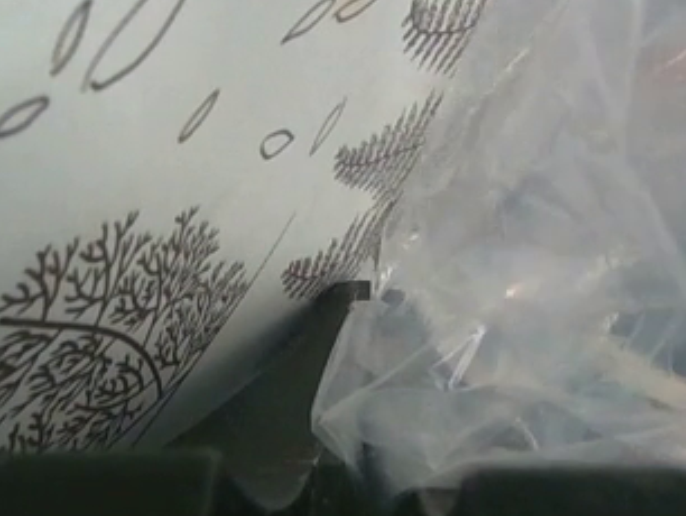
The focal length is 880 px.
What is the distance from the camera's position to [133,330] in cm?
7.7

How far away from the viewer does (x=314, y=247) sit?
0.351 ft

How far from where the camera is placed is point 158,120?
0.199 feet

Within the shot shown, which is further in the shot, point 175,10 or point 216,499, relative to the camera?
point 175,10

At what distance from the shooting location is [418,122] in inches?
4.51

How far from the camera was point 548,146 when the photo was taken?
128 mm

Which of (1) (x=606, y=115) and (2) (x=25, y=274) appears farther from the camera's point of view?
(1) (x=606, y=115)

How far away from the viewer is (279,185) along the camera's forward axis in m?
0.087

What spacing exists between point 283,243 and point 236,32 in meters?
0.037

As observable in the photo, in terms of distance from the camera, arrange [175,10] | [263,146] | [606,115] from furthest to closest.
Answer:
[606,115], [263,146], [175,10]

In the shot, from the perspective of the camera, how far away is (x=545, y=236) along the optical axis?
0.128 m

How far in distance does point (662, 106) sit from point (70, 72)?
4.24 inches

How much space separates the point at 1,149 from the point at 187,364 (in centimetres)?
4.8

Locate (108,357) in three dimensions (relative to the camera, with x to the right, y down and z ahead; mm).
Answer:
(-20, 8, 77)

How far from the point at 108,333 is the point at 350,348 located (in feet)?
0.137

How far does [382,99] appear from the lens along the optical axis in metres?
0.098

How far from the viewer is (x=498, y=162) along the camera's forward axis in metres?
0.128

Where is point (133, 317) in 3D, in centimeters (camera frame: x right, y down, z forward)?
(-1.8, 0.5, 7.6)

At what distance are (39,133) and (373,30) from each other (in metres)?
0.042

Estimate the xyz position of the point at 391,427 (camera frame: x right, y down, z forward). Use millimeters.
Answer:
(5, 16, 86)

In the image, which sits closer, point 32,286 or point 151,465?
point 151,465

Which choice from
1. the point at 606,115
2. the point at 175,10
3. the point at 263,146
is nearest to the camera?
the point at 175,10
